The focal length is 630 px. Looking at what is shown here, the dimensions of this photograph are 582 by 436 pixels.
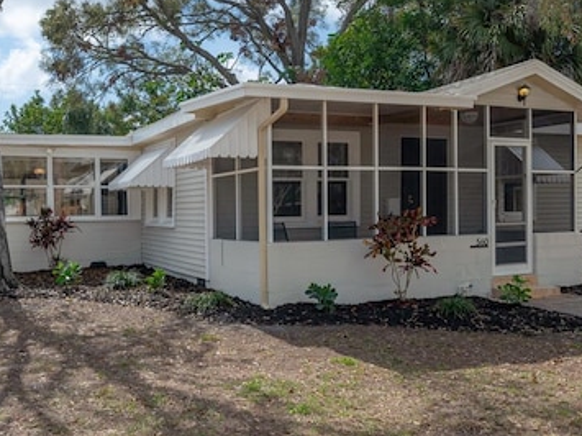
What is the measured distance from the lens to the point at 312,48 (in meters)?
23.8

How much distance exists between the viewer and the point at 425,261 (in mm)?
9329

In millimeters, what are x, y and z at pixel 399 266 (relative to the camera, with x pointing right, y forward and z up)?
(1554, 9510, -717)

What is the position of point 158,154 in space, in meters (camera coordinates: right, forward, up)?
(-2.64, 12.25, 1.25)

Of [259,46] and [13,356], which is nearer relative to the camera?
[13,356]

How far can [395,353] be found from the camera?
6687mm

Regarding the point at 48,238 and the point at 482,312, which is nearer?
the point at 482,312

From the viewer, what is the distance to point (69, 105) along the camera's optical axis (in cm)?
2224

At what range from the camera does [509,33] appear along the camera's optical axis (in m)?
14.7

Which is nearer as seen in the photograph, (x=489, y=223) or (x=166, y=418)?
(x=166, y=418)

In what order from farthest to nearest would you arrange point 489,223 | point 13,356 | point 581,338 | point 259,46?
point 259,46 → point 489,223 → point 581,338 → point 13,356

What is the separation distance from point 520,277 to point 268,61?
15.9 m

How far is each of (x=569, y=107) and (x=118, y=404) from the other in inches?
377

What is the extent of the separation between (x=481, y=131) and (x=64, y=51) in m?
15.3

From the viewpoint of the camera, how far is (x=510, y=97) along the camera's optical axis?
35.0 ft

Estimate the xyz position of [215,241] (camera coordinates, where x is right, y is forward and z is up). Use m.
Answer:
(-1.27, 10.42, -0.40)

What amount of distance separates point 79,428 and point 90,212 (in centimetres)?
1031

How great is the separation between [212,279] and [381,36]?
907 cm

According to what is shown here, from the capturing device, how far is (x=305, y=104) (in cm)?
928

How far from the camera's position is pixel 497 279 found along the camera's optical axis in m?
10.7

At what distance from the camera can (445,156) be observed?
12379 mm

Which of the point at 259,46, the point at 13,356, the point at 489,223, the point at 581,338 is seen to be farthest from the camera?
the point at 259,46

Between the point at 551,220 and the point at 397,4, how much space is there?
7.18 metres
